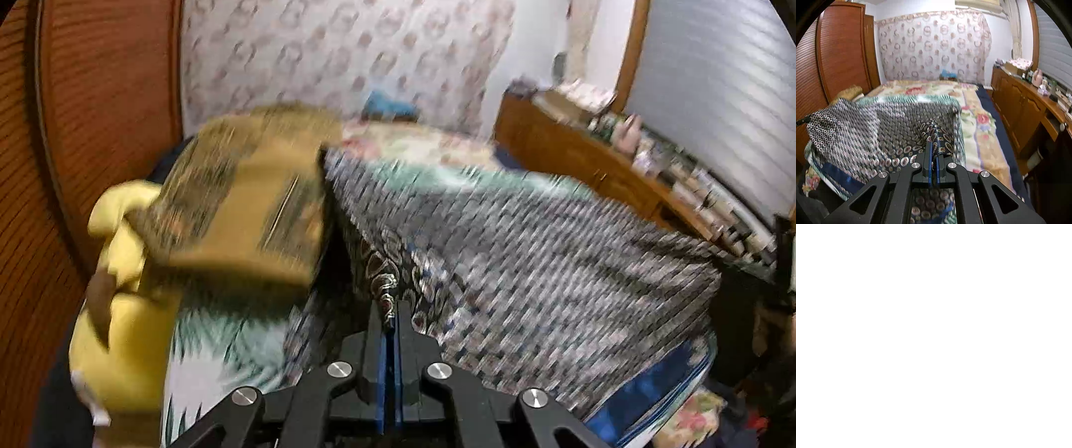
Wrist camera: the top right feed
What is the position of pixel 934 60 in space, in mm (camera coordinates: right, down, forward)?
(22, -1091, 1853)

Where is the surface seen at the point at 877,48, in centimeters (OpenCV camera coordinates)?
(-118.7, -149.5, 173.2)

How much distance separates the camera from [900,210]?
0.040m

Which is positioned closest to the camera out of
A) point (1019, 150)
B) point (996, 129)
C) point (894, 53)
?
point (996, 129)

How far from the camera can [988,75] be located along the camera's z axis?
184.4 centimetres

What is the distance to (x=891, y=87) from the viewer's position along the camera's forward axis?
129.8cm

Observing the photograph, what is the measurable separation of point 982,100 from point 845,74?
4.901 ft

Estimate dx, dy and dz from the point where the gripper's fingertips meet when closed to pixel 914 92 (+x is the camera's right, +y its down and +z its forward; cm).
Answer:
(-21.0, -32.9, 105.5)

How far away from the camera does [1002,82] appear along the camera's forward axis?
144.8 centimetres

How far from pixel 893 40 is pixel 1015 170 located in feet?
8.321

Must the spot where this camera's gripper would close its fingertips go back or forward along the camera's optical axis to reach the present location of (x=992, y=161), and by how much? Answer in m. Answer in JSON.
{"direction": "forward", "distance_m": 0.379}

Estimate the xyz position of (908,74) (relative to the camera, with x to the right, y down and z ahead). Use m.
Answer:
(-0.520, -0.910, 2.069)

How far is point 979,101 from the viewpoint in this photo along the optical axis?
1032 millimetres

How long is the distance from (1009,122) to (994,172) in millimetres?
1116

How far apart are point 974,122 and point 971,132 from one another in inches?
4.36

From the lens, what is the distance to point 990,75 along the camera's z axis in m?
1.834

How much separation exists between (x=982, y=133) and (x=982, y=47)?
1719 mm

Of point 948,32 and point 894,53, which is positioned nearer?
point 948,32

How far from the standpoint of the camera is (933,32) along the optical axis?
60.13 inches

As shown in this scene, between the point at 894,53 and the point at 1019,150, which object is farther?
the point at 894,53

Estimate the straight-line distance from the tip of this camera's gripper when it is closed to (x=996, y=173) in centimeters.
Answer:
51.3

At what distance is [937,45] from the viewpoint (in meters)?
1.679

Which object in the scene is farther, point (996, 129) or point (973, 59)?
point (973, 59)

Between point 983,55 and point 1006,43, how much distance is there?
0.590 metres

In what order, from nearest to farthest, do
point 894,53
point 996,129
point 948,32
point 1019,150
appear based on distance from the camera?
point 996,129, point 1019,150, point 948,32, point 894,53

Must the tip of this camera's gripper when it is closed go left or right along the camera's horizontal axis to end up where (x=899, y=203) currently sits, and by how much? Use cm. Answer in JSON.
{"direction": "left", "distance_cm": 1.9}

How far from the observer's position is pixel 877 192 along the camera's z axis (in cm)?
4.9
